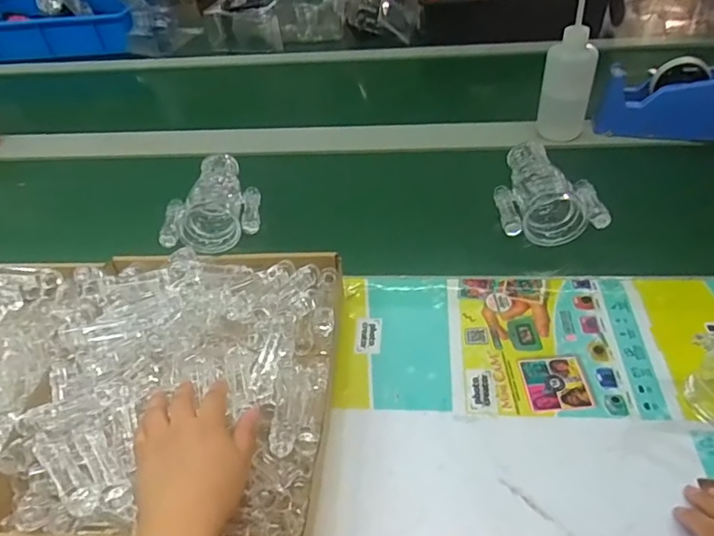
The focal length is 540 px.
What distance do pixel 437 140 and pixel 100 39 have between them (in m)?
0.827

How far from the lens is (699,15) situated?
3.590 feet

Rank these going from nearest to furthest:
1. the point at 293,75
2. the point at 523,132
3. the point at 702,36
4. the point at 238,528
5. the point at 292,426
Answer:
the point at 238,528, the point at 292,426, the point at 523,132, the point at 702,36, the point at 293,75

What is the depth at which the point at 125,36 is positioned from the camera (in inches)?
48.73

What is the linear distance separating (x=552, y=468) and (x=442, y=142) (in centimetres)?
65.2

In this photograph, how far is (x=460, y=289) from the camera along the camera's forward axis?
0.633 meters

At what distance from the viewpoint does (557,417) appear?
50.5cm

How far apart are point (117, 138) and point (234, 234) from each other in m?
0.495

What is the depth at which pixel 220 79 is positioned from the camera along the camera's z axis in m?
1.274

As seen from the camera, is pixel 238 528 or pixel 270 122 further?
pixel 270 122

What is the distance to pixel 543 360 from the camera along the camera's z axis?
55.5 centimetres

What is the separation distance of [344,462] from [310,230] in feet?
1.505

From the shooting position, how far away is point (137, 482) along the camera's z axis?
0.420 meters

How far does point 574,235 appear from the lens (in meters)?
0.666

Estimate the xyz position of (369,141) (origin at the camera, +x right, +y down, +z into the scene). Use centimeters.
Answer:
(2.6, -24.7, 106.3)

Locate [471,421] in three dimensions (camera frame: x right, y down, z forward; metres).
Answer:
(0.110, 0.146, 0.512)

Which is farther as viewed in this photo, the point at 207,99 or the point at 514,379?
the point at 207,99

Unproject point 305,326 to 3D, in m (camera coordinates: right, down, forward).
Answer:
(-0.056, 0.064, 0.588)

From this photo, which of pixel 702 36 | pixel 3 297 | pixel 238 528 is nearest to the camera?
pixel 238 528

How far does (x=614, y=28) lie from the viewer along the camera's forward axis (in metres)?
1.133

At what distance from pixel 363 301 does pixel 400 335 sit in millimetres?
63

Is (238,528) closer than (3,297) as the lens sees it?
Yes

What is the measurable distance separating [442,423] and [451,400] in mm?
27
